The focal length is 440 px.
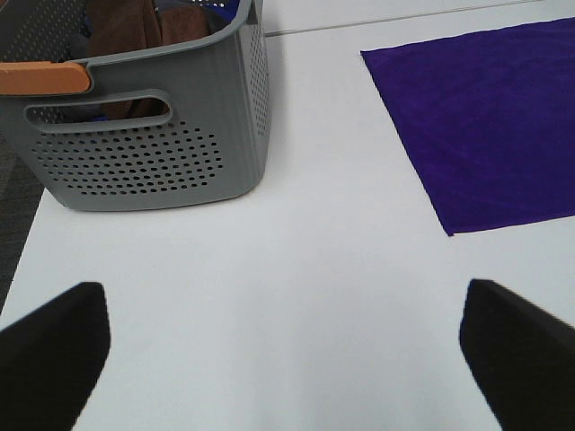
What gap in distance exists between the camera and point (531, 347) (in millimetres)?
92

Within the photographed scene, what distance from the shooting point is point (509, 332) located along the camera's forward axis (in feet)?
0.326

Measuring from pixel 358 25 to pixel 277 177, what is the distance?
328 millimetres

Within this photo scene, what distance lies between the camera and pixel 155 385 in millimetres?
360

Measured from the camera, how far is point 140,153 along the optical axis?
40.6 centimetres

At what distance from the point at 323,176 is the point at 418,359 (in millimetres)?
213

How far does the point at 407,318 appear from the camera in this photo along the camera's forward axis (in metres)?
0.374

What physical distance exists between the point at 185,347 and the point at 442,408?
207mm

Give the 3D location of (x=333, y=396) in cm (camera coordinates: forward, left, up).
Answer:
(34.0, -3.6, -15.3)

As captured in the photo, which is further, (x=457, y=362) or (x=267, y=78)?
(x=267, y=78)

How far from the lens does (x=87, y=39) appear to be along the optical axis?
56.1 cm

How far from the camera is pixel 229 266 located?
1.394 feet

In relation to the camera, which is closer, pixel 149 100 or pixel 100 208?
pixel 149 100

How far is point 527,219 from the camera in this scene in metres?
0.427

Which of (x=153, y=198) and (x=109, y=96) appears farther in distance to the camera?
(x=153, y=198)

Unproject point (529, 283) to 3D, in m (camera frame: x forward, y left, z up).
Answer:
(0.385, -0.210, -0.075)

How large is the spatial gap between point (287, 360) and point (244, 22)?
0.894 ft

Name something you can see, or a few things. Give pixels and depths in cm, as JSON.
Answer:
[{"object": "basket", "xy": [154, 145], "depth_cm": 39.8}]
